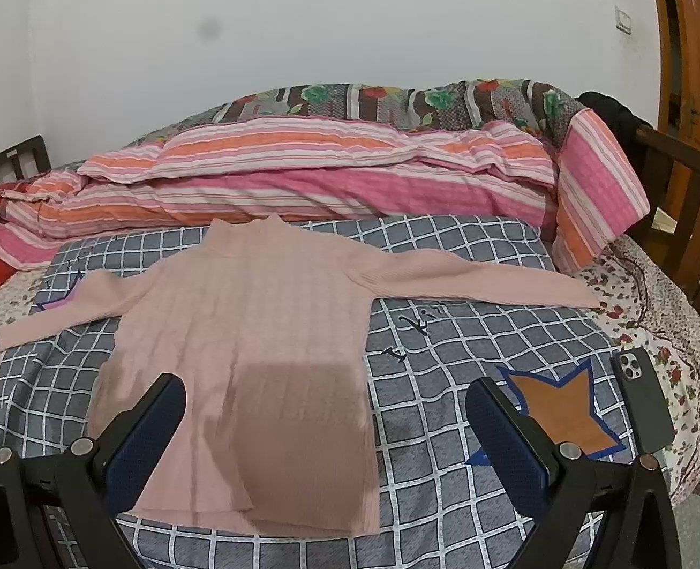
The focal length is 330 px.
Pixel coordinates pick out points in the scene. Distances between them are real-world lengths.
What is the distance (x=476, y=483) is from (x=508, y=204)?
0.50 meters

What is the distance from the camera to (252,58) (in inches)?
26.91

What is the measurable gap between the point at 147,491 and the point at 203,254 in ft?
1.36

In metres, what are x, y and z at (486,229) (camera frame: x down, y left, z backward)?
(-0.095, -0.238, -0.538)

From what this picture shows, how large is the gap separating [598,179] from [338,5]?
693 millimetres

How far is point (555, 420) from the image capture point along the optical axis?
274 millimetres

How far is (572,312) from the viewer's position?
0.42m

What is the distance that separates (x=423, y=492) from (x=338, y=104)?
0.71 meters

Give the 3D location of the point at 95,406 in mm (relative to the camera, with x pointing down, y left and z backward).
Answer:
(140, 285, -273)

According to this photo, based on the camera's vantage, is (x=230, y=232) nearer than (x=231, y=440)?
No

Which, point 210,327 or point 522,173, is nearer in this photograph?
point 210,327

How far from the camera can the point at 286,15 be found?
0.61 metres

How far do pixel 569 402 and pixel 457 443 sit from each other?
0.470ft

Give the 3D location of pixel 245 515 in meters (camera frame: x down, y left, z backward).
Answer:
(0.209, 0.090, -0.234)

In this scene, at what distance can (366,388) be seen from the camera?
0.32 meters

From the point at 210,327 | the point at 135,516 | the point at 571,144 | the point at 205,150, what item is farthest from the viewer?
the point at 205,150

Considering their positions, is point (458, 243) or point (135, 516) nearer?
point (135, 516)

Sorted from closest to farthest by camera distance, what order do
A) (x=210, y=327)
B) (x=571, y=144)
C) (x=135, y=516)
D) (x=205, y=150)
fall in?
(x=135, y=516) → (x=210, y=327) → (x=571, y=144) → (x=205, y=150)

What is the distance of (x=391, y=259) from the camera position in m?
0.53

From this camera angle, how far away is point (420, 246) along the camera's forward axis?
21.70 inches

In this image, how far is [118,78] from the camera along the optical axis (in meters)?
0.71

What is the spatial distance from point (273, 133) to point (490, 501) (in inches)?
26.34

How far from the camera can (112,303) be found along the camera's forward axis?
431 millimetres
